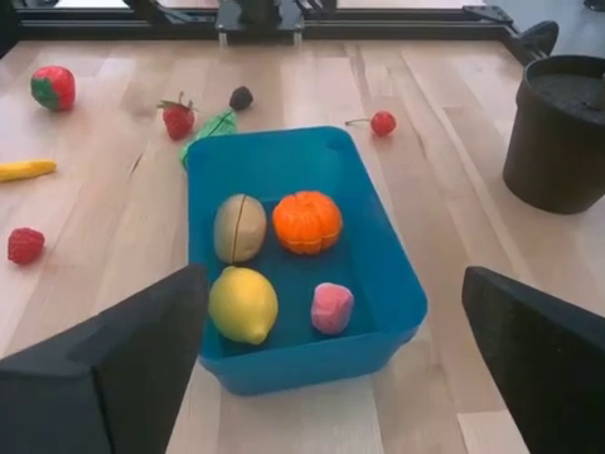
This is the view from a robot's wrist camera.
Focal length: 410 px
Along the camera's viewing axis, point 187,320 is 9.0 centimeters out.
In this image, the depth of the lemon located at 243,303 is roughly 24.8 centimeters.
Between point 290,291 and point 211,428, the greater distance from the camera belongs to point 290,291.
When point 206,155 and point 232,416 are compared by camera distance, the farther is point 206,155.
